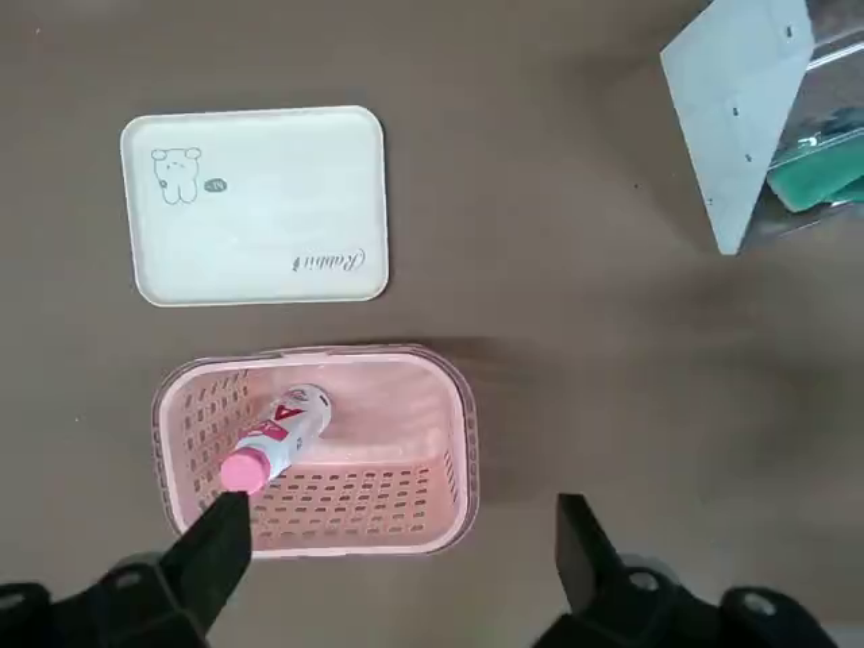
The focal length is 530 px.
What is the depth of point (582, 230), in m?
0.61
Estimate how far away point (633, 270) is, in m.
0.61
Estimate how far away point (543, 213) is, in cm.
60.9
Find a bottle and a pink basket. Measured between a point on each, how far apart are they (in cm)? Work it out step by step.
Bottle: pixel (294, 419), depth: about 54.1 cm
Pink basket: pixel (388, 479), depth: about 61.9 cm
Difference across the image: about 12.3 cm
Depth difference = 61.9 - 54.1 = 7.8 cm
Distance = sqrt(difference across the image^2 + depth difference^2) = sqrt(12.3^2 + 7.8^2) = 14.6 cm
